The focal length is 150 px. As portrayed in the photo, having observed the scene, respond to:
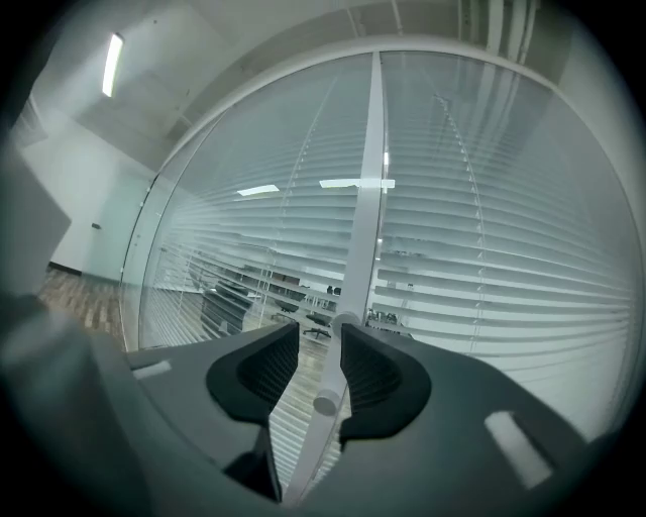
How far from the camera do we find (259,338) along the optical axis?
7.0cm

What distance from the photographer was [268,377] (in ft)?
0.210

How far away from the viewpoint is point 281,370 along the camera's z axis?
0.074 m

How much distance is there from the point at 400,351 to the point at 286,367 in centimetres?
6.7

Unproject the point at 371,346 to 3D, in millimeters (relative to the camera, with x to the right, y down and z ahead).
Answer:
(24, 45, 66)

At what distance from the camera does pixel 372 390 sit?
0.061 m

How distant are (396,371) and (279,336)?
0.061 metres

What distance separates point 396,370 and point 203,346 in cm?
8.5

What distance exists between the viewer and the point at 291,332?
0.292ft

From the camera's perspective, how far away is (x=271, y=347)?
0.218 ft

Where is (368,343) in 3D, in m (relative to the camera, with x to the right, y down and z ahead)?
(0.023, 0.045, 0.070)

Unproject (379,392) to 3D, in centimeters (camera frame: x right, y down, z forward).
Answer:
(2.7, 6.6, 5.6)

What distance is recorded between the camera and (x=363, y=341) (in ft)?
0.240

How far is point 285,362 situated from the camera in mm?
79

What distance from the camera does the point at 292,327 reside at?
0.093 m
